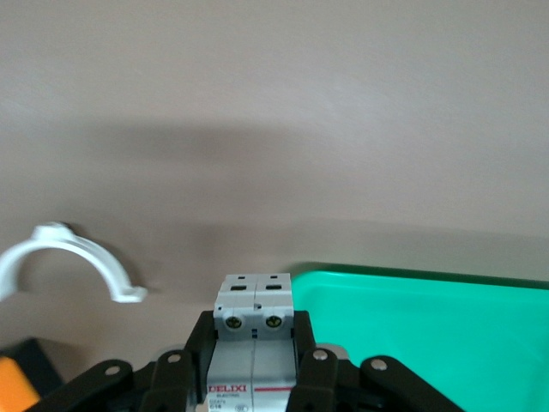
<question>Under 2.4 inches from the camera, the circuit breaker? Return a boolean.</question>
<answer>False</answer>
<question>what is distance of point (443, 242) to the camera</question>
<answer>12.5 inches</answer>
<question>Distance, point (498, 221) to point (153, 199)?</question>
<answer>12.8 inches</answer>
